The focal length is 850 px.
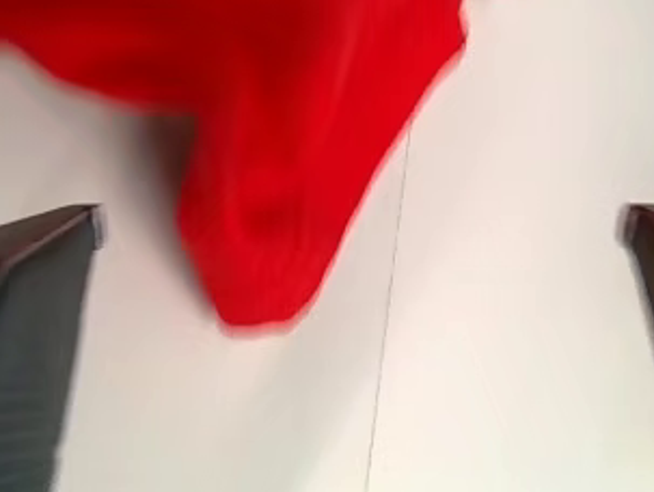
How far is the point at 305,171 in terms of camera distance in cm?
16.2

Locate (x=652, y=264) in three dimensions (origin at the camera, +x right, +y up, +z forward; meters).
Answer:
(0.038, -0.002, 0.099)

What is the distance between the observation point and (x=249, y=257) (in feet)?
0.515

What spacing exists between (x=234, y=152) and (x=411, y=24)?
6.4cm

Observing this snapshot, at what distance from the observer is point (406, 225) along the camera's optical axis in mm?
212

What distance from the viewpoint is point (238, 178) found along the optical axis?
5.78 inches

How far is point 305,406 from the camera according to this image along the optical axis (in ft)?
0.643

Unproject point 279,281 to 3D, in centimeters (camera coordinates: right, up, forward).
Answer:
(-0.9, -0.7, 16.8)

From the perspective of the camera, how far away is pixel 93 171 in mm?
127

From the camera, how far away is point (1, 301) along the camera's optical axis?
2.85 inches

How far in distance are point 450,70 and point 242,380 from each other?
90 millimetres

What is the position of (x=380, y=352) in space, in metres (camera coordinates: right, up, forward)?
(0.014, -0.027, 0.219)

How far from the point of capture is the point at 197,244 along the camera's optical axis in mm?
146

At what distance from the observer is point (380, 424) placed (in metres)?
0.228
